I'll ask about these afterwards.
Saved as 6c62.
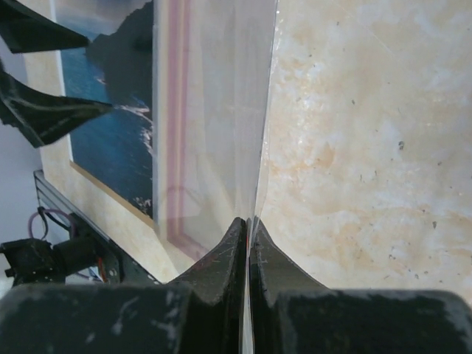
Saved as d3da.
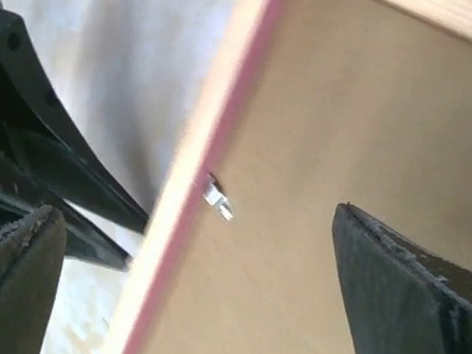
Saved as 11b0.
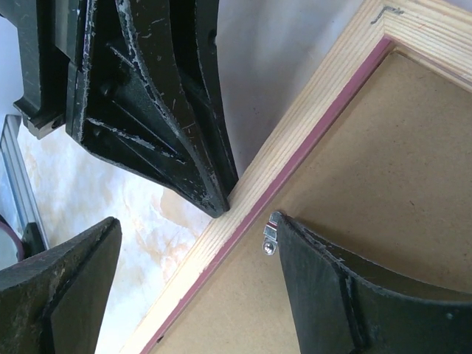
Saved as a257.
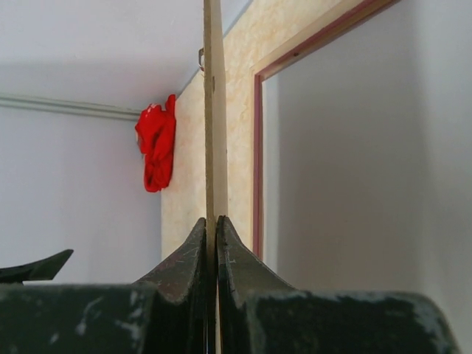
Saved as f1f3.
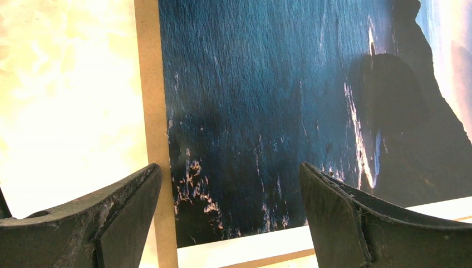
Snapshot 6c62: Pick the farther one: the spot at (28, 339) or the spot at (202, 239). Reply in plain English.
Between the spot at (202, 239) and the spot at (28, 339), the one that lies farther from the camera is the spot at (202, 239).
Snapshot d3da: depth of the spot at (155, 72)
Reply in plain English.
The estimated depth of the spot at (155, 72) from the camera is 0.268 m.
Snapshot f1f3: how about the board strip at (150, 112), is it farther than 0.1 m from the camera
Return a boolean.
True
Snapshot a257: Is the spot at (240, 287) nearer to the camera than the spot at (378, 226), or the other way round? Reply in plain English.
From the camera's viewpoint, the closer of the spot at (378, 226) and the spot at (240, 287) is the spot at (240, 287).
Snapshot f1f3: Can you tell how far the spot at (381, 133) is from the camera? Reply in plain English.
From where the picture was taken, the spot at (381, 133) is about 0.193 m away.
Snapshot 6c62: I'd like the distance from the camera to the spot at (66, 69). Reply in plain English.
The spot at (66, 69) is at a depth of 0.525 m.
